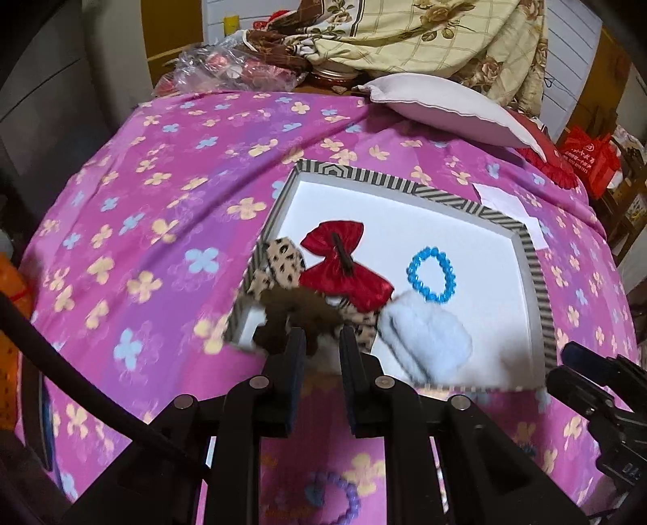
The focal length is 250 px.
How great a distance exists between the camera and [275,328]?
0.160 metres

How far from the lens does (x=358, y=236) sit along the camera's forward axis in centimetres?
25.6

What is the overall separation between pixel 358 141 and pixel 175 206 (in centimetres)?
29.8

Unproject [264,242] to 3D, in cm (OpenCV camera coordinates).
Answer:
(-5.5, -2.7, 22.4)

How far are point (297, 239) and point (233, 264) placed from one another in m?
0.072

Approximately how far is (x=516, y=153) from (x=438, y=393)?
65.9 cm

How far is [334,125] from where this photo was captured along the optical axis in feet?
1.237

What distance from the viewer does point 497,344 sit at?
0.213 m

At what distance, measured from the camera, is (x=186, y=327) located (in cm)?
20.1

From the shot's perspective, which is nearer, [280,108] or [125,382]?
[125,382]

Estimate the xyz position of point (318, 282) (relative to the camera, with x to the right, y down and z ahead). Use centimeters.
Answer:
(-0.5, 0.9, 20.3)

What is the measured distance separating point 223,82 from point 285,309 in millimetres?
774

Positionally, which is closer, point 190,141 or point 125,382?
point 125,382

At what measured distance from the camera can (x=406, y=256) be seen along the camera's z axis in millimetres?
260

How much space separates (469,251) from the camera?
273 mm

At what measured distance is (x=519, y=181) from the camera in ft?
1.260

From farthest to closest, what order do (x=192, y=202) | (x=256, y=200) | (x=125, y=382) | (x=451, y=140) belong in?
1. (x=451, y=140)
2. (x=256, y=200)
3. (x=192, y=202)
4. (x=125, y=382)
